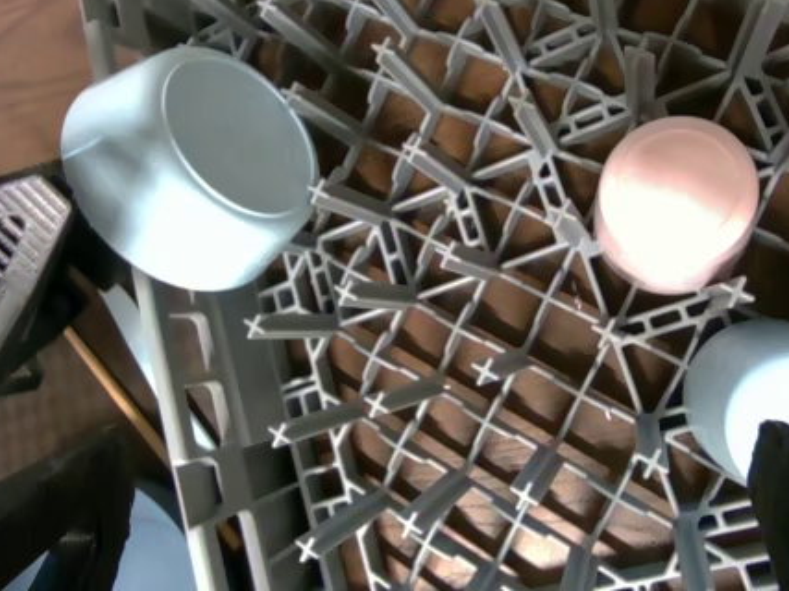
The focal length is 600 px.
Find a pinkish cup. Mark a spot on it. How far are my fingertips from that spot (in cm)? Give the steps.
Where the fingertips would meet: pixel (444, 475), depth ≈ 9.5 cm
Pinkish cup: pixel (679, 183), depth ≈ 22.2 cm
Ahead = object depth - fingertip depth = 22.2 - 9.5 = 12.7 cm
Right of the fingertips ≈ 8.7 cm
Down from the fingertips ≈ -6.1 cm
Straight-line distance = sqrt(ahead^2 + right^2 + down^2) = sqrt(12.7^2 + 8.7^2 + (-6.1)^2) = 16.6 cm
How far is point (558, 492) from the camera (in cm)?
32.7
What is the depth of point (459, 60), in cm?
36.0
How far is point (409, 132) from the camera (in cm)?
37.4
